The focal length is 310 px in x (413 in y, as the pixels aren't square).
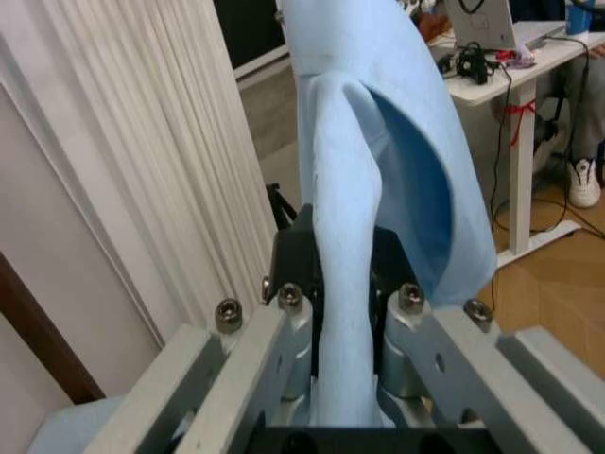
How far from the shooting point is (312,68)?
142mm

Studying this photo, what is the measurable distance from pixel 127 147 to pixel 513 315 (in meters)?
1.537

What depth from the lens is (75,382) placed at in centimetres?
64.4

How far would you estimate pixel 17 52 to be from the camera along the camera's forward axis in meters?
0.806

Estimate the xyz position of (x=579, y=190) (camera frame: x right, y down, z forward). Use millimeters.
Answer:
(1398, -139, 1521)

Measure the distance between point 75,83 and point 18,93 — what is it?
0.151 meters

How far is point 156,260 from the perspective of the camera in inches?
41.61

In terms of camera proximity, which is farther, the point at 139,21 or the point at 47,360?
the point at 139,21

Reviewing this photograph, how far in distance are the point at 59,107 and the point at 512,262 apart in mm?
1837

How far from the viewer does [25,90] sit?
0.850 meters

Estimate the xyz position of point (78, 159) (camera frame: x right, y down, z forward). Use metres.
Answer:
(-0.659, -0.153, 0.911)

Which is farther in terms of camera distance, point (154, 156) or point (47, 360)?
point (154, 156)

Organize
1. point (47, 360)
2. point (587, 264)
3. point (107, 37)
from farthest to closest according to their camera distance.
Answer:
point (587, 264)
point (107, 37)
point (47, 360)

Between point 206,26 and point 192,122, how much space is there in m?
0.219

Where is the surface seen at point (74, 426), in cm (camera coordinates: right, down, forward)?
(-43.6, 28.7, 58.9)

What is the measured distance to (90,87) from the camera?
0.868m

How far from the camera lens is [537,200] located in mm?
1647

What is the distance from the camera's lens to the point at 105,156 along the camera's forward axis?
93.5cm

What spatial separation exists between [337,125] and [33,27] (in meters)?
1.055

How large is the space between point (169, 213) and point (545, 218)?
5.815 ft

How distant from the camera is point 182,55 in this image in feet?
3.004

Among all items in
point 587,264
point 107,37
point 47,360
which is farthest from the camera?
point 587,264

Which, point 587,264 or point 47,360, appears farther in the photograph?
point 587,264
